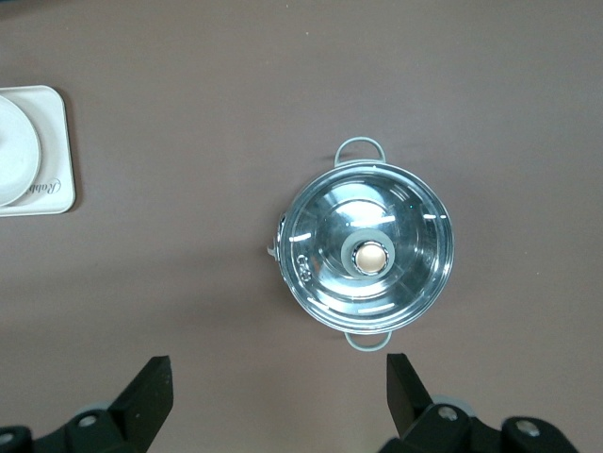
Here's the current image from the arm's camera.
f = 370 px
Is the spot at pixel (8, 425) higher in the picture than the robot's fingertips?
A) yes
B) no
B
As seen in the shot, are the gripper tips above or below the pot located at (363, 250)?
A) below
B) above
A
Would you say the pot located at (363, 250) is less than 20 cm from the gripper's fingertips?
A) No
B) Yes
A
